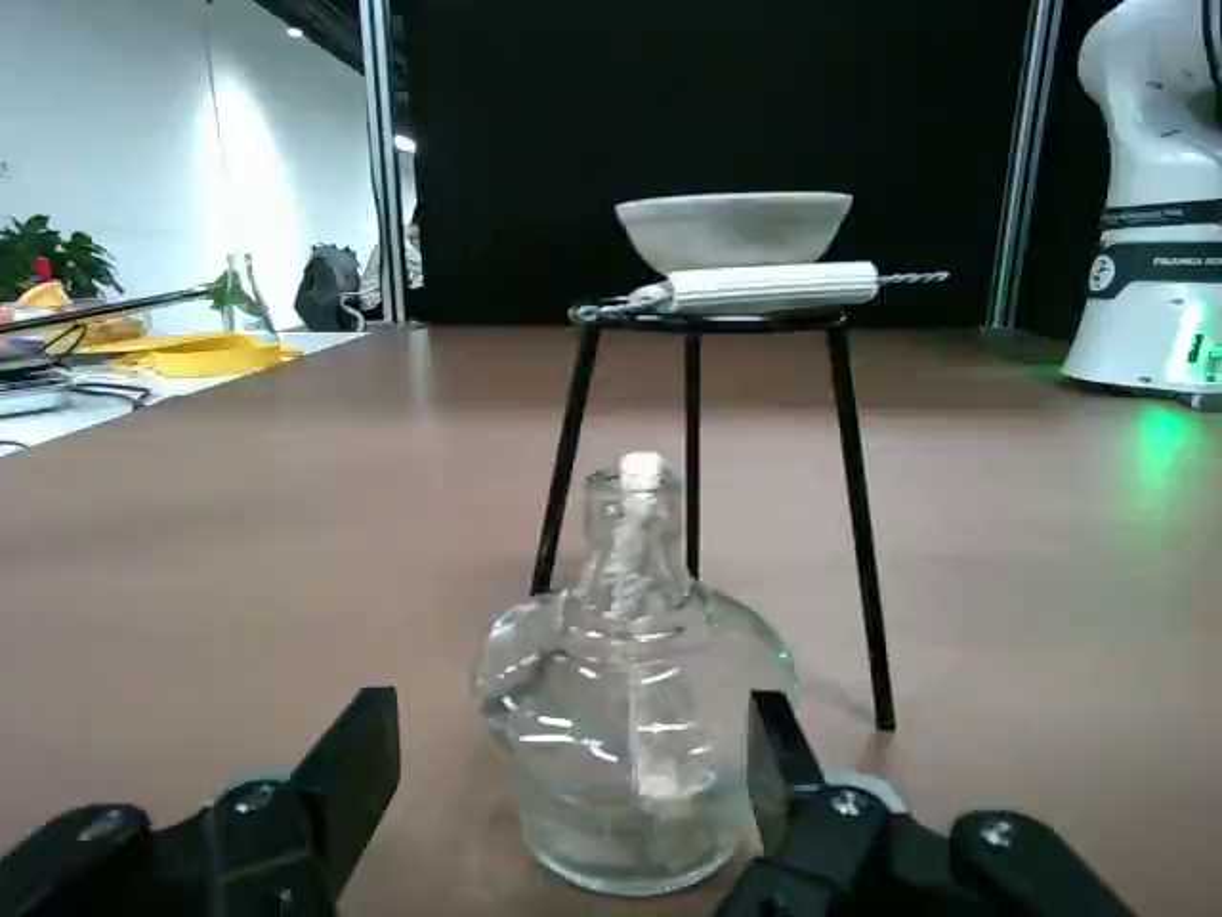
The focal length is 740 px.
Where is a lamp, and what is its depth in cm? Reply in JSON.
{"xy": [629, 700], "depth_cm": 15.2}
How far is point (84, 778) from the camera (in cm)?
20.7
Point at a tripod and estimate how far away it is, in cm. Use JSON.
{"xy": [694, 459], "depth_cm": 29.6}
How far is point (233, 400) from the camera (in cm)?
73.3
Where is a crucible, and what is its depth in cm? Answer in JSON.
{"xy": [736, 226], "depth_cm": 19.0}
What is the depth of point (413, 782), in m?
0.206
